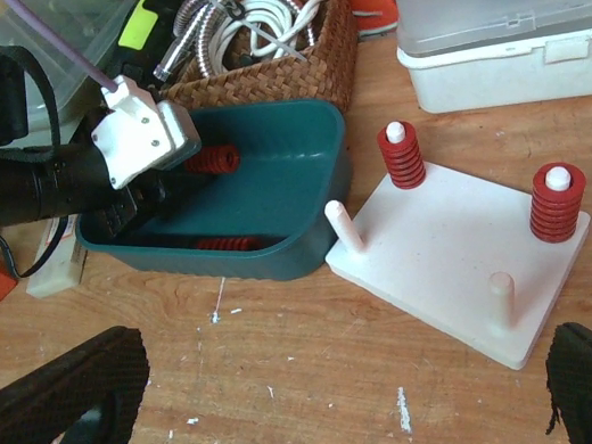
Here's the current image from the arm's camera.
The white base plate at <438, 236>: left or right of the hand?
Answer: right
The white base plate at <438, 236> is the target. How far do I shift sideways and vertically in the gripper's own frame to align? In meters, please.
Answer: right: 0.068 metres and down: 0.107 metres
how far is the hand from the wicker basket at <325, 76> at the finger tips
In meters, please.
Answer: ~0.358 metres
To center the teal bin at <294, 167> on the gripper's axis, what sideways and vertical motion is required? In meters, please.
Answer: left: 0.055 metres and down: 0.104 metres
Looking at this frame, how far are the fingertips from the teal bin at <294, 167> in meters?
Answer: ~0.356 metres
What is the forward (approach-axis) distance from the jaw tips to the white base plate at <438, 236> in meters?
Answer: ~0.215 metres
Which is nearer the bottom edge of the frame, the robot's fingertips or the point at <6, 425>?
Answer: the point at <6, 425>
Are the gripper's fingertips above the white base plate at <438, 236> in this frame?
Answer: no
